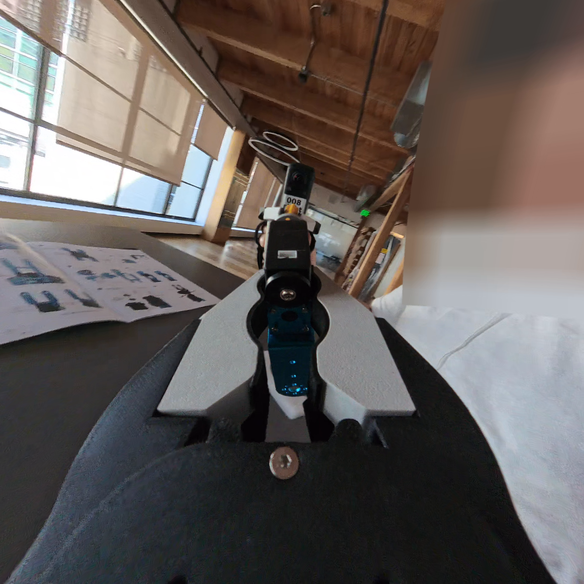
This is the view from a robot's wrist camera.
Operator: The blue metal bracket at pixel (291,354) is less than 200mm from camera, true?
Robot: yep
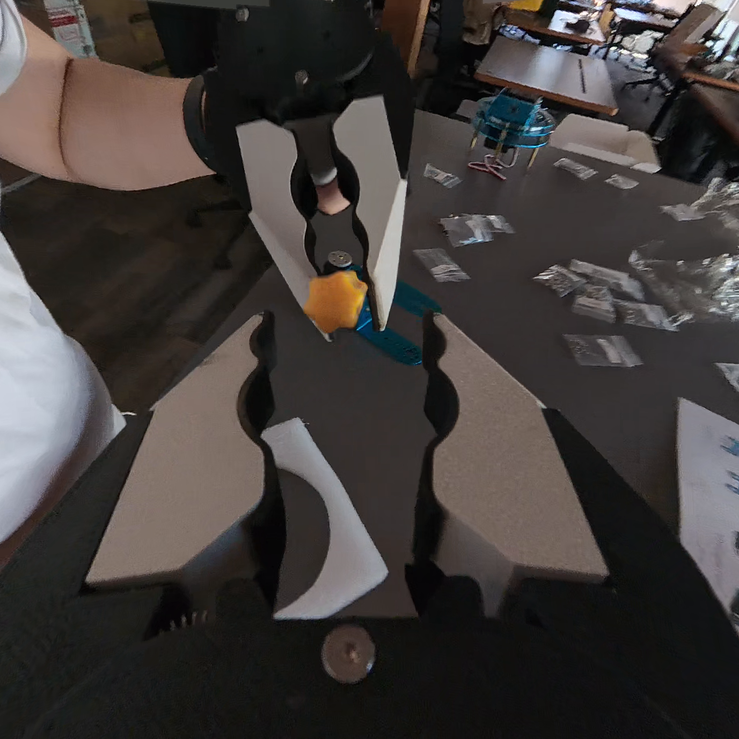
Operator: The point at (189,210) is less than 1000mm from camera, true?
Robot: nope
